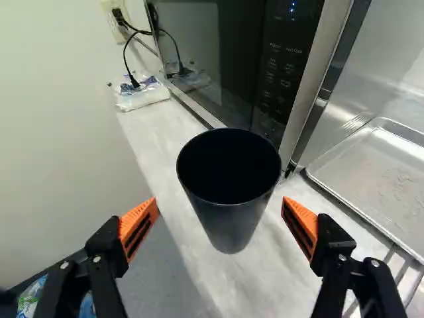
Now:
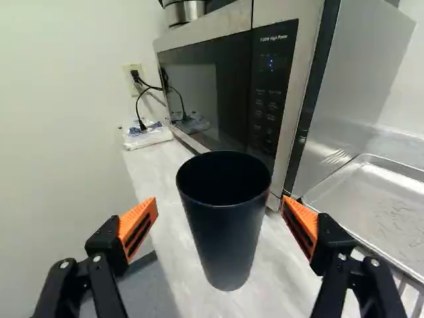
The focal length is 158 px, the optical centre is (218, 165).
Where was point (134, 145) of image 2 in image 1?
[128, 106]
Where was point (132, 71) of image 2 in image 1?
[114, 11]
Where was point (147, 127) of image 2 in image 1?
[140, 83]
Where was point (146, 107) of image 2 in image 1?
[135, 57]
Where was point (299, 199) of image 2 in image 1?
[303, 170]
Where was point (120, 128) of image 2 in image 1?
[110, 84]
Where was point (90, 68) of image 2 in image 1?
[62, 11]
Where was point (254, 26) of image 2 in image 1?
out of view
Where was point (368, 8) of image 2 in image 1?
out of view
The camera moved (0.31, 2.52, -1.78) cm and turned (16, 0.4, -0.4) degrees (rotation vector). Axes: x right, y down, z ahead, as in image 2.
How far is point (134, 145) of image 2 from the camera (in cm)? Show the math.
Same point in image 1: (128, 106)
Lens distortion: small
Without the rotation = (128, 106) rotated by (-16, -0.4, 0.4) degrees = (132, 152)
Parallax in y = 152 − 145 = 7 px, too small to triangulate
Depth by eye ≈ 55.9 cm
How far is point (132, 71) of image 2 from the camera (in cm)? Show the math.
Same point in image 1: (114, 11)
Lens distortion: too large to triangulate
Depth by eye ≈ 54.3 cm
